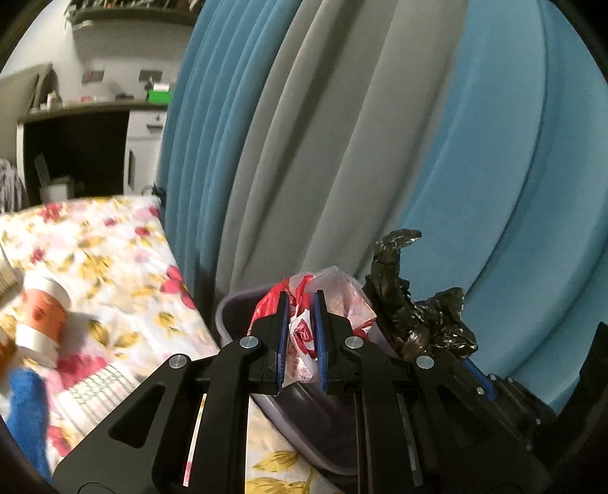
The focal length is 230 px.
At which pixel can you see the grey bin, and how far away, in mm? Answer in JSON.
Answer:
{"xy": [236, 315], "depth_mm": 243}

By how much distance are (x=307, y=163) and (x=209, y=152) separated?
1.025ft

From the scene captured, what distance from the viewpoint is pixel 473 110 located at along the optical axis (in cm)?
18.3

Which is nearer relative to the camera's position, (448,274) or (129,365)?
(129,365)

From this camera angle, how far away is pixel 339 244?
0.34 meters

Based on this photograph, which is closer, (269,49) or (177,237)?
(269,49)

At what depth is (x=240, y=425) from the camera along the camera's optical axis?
0.04 m

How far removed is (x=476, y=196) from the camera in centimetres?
20.9

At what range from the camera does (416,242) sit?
11.05 inches

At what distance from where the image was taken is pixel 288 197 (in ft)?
1.22

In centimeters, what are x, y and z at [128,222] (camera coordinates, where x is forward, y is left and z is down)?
(32.5, 30.7, -3.7)

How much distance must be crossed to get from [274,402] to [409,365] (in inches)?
5.30

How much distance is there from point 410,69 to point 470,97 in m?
0.08

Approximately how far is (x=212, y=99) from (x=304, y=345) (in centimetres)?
62.5

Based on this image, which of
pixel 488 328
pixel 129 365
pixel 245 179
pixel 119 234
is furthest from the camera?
pixel 245 179

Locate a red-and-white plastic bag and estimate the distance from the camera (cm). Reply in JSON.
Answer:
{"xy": [304, 304], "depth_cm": 10.8}

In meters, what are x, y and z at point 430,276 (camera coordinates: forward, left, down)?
(0.271, -0.170, 0.043)

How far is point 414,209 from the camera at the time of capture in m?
0.28

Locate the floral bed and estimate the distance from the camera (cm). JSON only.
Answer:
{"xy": [113, 266], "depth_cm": 24.1}

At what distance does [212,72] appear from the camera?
50.6 centimetres
